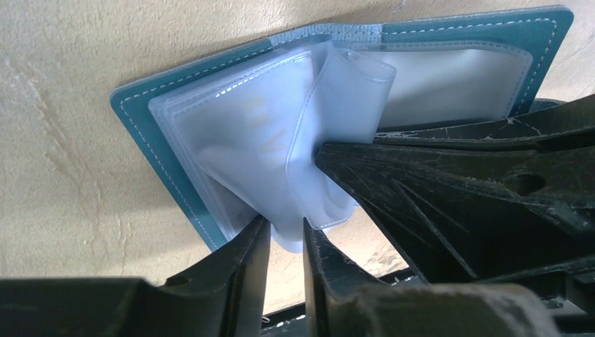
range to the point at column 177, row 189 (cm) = 12.9
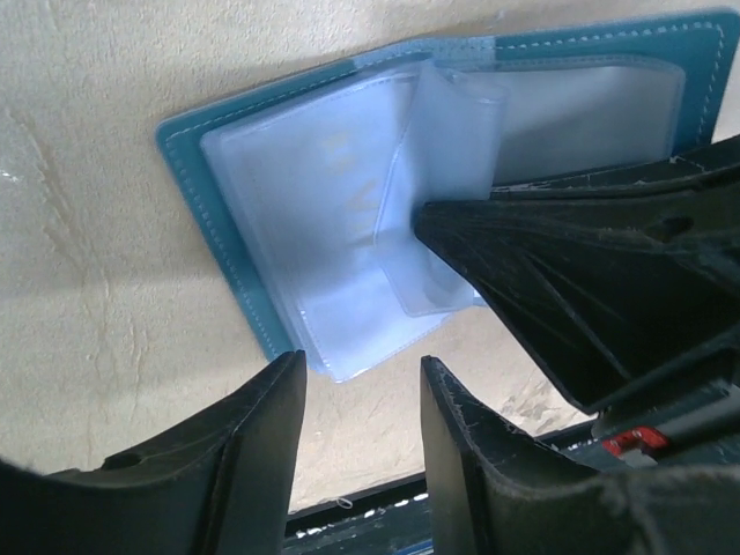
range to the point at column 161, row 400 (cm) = 19.2
